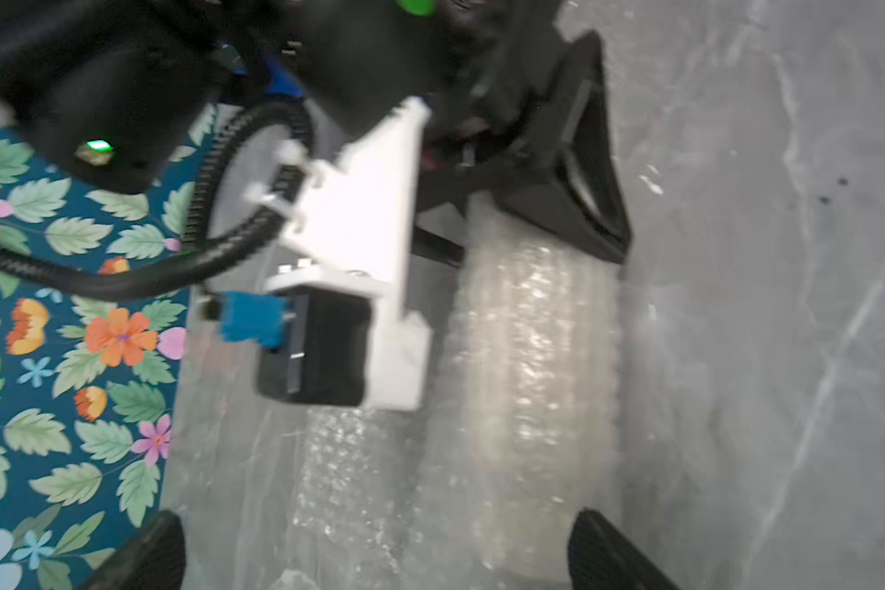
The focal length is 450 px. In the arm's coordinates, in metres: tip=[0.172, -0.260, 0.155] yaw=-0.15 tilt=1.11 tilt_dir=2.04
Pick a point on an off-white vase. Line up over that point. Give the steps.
Off-white vase: at (527, 373)
Going straight down, the gripper lands at: (650, 492)
Error right in the image ≈ -0.023 m
Error up in the image ≈ 0.043 m
Image right, in the arm's axes = (cos(yaw), sin(yaw)) = (cos(-0.15), sin(-0.15)) = (0.989, -0.149)
Image up, in the arm's axes = (-sin(yaw), cos(yaw)) = (0.149, 0.989)
Move = error right * image right + error up * image up = -0.023 * (0.989, -0.149) + 0.043 * (0.149, 0.989) = (-0.016, 0.046) m
New position = tip + move = (0.172, -0.260) + (-0.016, 0.046) = (0.156, -0.214) m
Length of the move = sqrt((-0.016)^2 + 0.046^2) = 0.049 m
Lined up before moving (within 0.02 m)? 0.049 >= 0.02, so no
